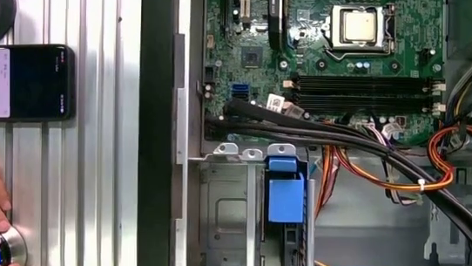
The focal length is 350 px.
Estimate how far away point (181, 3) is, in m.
0.20
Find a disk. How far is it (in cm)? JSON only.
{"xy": [286, 196], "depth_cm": 21.0}
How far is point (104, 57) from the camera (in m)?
0.37
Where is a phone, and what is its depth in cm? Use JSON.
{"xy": [33, 83], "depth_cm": 35.4}
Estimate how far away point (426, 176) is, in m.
0.28
